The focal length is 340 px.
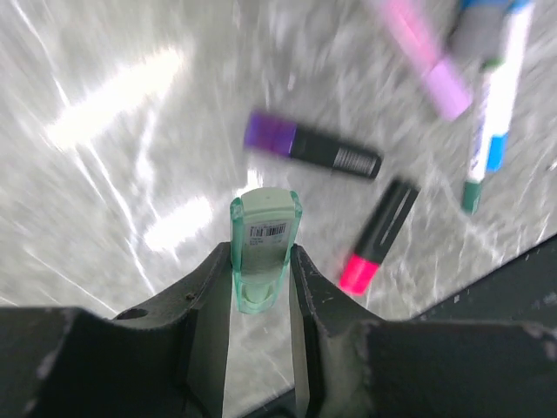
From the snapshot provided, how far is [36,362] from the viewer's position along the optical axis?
3.1cm

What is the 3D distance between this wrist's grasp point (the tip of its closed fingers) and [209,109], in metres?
0.132

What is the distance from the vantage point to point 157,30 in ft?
0.704

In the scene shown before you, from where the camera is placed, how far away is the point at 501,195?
301 millimetres

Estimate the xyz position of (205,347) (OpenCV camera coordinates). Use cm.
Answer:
(-1.7, 3.2, 8.0)

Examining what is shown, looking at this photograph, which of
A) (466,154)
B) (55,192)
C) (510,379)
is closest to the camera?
(510,379)

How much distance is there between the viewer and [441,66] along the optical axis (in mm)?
233

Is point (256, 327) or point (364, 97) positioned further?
point (256, 327)

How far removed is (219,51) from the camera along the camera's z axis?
0.225 m

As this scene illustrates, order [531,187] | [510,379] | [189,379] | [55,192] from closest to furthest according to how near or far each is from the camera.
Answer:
[510,379] → [189,379] → [55,192] → [531,187]

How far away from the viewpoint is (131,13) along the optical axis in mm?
209

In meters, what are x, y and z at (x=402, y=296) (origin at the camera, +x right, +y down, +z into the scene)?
(0.121, 0.083, 0.329)

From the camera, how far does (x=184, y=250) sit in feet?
0.905

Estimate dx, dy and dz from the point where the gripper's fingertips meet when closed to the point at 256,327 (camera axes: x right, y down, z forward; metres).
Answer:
(-0.014, 0.091, 0.168)

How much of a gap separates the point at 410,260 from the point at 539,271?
145 mm

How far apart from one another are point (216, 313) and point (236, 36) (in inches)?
7.63

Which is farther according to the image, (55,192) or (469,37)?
(55,192)

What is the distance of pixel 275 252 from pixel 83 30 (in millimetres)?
188

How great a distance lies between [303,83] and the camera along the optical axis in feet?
0.787

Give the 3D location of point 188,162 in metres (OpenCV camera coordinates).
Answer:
(-0.065, -0.036, 0.249)

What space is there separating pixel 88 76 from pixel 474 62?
27.3 centimetres

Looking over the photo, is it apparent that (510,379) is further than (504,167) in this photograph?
No

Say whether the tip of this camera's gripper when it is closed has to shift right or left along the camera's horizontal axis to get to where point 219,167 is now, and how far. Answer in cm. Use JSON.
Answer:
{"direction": "left", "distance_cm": 3.7}

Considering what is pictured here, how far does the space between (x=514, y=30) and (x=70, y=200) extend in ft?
1.120

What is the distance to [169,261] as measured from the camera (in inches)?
10.93

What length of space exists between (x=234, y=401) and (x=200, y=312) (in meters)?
0.325

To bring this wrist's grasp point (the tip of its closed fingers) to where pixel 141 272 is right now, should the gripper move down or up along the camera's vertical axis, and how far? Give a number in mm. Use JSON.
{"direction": "down", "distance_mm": 32}
